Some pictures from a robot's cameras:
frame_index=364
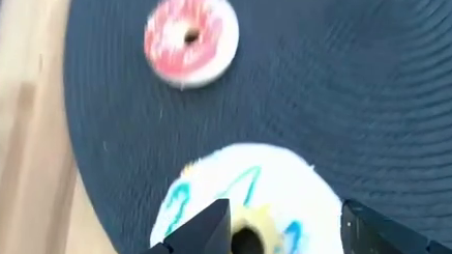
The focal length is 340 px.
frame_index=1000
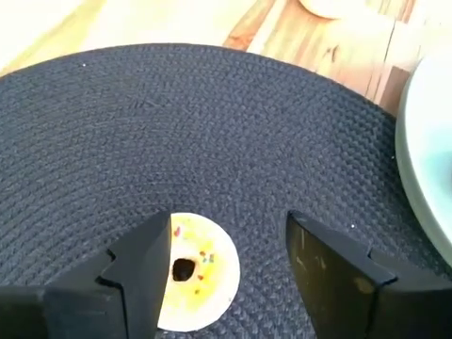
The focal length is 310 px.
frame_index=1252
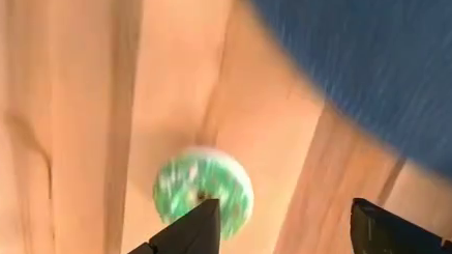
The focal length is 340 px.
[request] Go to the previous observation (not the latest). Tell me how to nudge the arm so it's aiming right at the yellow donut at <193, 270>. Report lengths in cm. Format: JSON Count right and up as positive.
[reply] {"right_cm": -1.4, "up_cm": -3.0}
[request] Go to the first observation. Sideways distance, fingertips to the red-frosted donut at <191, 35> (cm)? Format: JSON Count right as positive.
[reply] {"right_cm": -4.1}
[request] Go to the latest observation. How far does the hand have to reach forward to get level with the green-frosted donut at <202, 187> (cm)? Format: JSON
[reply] {"estimate_cm": 3.2}
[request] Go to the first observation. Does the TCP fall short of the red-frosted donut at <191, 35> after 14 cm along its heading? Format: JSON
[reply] {"estimate": false}
